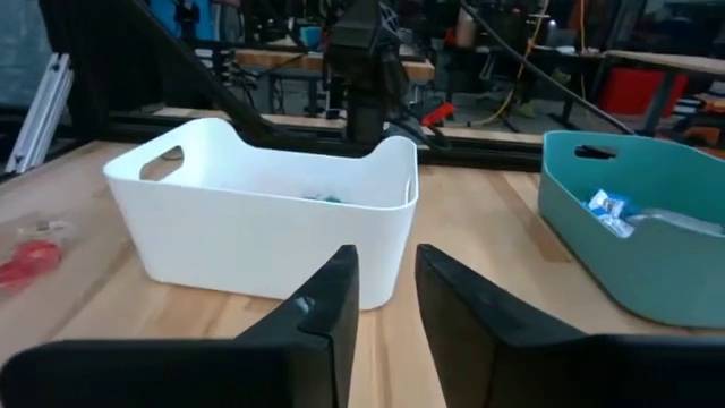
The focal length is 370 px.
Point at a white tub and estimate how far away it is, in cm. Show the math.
Pixel: (263, 210)
Endpoints: (114, 196), (411, 226)
Apparent size = √((411 − 114)² + (226 − 196)²) = 299 px
Actual size ≈ 17.7 cm
Distance from the camera = focal length × actual size / apparent size = 370 × 17.7 / 299 = 21.9 cm
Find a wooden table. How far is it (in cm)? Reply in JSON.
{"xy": [476, 228], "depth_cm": 35.9}
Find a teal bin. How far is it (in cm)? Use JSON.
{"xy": [634, 228], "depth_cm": 23.5}
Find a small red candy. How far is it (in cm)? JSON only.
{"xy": [33, 260], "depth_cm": 25.9}
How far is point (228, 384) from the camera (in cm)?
3.5
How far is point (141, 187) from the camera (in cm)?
21.0
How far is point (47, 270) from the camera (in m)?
0.259
